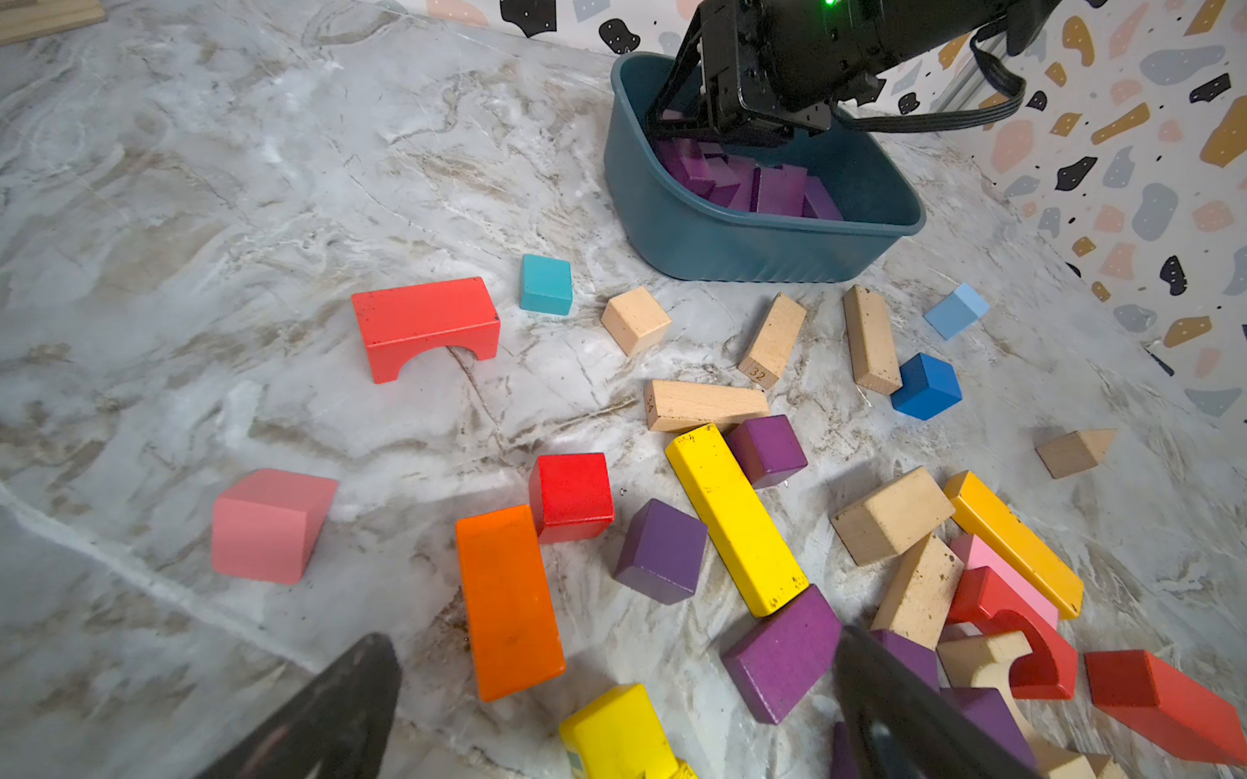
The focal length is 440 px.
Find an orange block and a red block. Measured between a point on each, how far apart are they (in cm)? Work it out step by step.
Orange block: at (513, 628), depth ≈ 14.9 cm
Red block: at (413, 320), depth ≈ 19.1 cm
Difference in the image plane ≈ 11.8 cm
Depth difference = 19.1 - 14.9 = 4.2 cm
Distance = √(difference in the image plane² + depth difference²) = √(11.8² + 4.2²) = 12.5 cm
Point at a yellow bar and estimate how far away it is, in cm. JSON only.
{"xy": [760, 561], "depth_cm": 20.9}
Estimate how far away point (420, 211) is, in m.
0.262
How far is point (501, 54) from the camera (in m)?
0.374
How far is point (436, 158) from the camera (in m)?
0.288
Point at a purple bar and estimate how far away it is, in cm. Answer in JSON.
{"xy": [781, 658], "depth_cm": 19.1}
